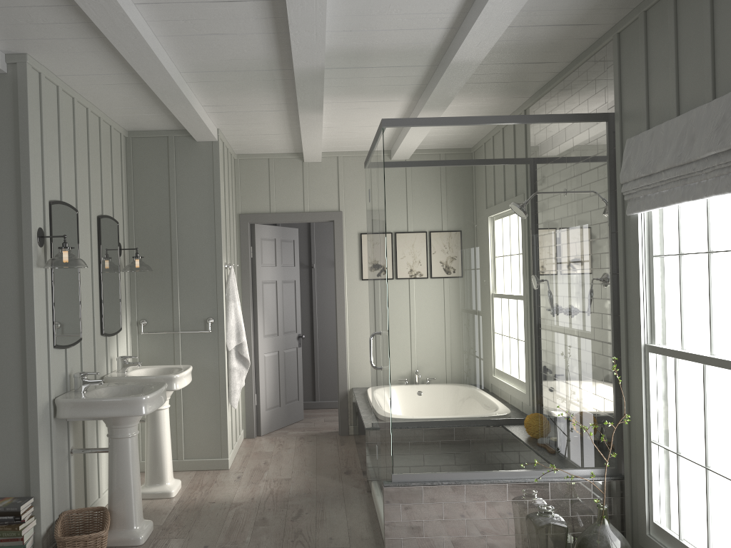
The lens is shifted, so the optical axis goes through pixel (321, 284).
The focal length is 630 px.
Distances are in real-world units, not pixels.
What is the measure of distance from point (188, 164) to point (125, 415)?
2.35 metres

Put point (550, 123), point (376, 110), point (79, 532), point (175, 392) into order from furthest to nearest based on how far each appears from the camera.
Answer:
point (175, 392), point (376, 110), point (79, 532), point (550, 123)

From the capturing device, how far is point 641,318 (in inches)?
119

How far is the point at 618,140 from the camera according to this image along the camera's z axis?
321 centimetres

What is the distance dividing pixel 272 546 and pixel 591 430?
1.89m

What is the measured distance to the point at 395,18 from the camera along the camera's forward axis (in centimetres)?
305

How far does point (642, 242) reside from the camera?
9.96ft

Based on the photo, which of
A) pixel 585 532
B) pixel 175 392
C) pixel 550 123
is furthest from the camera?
pixel 175 392

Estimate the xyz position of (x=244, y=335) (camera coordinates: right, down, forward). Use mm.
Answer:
(-646, 430, 5299)

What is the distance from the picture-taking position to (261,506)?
4293 millimetres

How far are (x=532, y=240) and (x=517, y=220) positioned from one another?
13 cm

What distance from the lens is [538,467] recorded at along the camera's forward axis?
332cm

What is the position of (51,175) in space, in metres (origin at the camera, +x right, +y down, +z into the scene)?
(-1.57, -0.63, 3.66)

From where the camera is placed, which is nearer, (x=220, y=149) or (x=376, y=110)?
(x=376, y=110)

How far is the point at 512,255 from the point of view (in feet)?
10.9

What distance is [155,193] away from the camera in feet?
16.9

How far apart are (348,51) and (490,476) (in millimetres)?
2405

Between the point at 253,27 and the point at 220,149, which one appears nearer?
the point at 253,27

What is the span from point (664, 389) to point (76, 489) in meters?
3.34

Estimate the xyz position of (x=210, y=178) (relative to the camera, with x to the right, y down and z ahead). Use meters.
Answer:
(-0.90, -0.86, 5.15)

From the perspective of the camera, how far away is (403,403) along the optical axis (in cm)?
331

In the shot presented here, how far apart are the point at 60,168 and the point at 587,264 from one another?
306cm

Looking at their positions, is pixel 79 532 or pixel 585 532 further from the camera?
pixel 79 532
